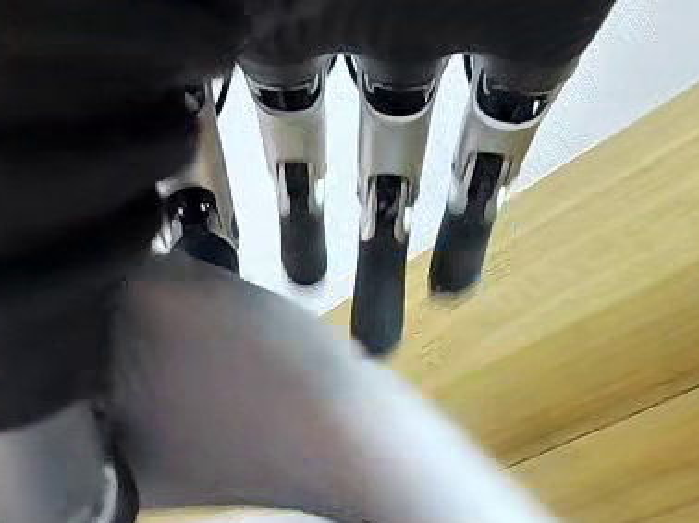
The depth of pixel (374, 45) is 3 in.
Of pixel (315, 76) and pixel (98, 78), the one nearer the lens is pixel (98, 78).
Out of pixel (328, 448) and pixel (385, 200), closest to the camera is pixel (328, 448).
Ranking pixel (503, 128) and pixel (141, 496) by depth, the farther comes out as pixel (503, 128).
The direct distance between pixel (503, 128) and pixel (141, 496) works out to 3 in.
